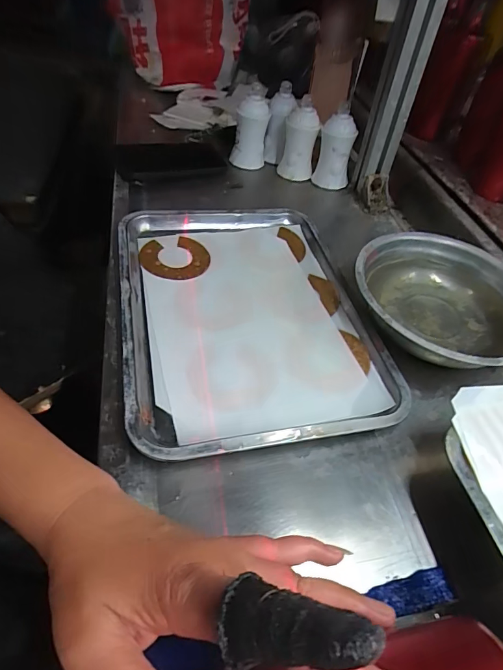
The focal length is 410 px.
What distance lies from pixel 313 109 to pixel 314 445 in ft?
1.783

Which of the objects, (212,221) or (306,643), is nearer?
(306,643)

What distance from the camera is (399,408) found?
0.375m

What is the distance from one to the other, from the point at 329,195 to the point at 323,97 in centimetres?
14.9

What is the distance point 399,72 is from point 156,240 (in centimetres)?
38.9

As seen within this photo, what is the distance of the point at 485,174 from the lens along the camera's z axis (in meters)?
0.688

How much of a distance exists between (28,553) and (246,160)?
2.099 ft

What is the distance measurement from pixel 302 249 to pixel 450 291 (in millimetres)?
190

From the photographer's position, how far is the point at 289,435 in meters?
0.341

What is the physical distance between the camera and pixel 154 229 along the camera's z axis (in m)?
0.535

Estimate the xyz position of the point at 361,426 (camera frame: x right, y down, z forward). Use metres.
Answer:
(0.095, 0.079, 0.356)

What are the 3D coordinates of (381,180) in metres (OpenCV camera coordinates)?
(0.204, -0.243, 0.650)

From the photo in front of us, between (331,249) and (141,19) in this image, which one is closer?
(331,249)

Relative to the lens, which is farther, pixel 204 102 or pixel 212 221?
pixel 204 102

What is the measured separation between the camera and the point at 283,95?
2.256 feet

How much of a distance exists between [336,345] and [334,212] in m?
0.337

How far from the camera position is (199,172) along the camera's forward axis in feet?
2.257

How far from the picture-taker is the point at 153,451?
0.318 metres

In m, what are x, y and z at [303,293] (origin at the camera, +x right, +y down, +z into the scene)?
(0.062, -0.049, 0.492)

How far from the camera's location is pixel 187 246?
532mm

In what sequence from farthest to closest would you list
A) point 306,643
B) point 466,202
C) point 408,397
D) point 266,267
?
1. point 466,202
2. point 266,267
3. point 408,397
4. point 306,643

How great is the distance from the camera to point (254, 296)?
0.484m

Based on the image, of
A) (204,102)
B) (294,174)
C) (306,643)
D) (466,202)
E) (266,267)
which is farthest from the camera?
(204,102)
